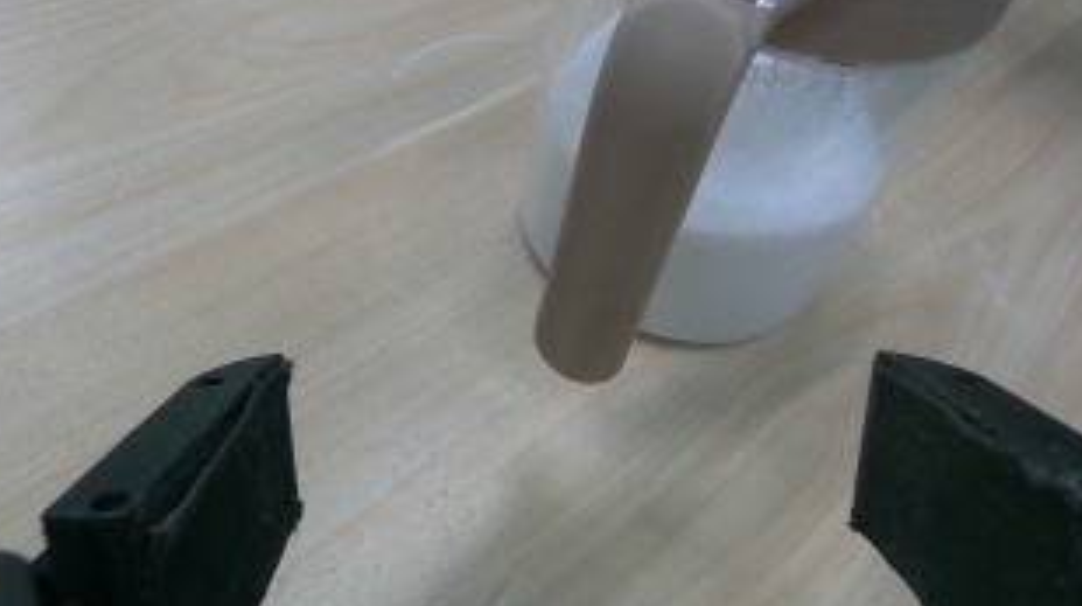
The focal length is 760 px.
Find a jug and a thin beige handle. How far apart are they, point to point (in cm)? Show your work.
Jug: pixel (758, 36), depth ≈ 9.9 cm
Thin beige handle: pixel (691, 29), depth ≈ 9.7 cm
Difference in the image plane ≈ 0.9 cm
Depth difference = 9.9 - 9.7 = 0.2 cm
Total distance = √(difference in the image plane² + depth difference²) = √(0.9² + 0.2²) = 0.9 cm
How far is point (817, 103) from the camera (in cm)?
12.6
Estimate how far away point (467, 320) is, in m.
0.176
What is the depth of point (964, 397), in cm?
8.0
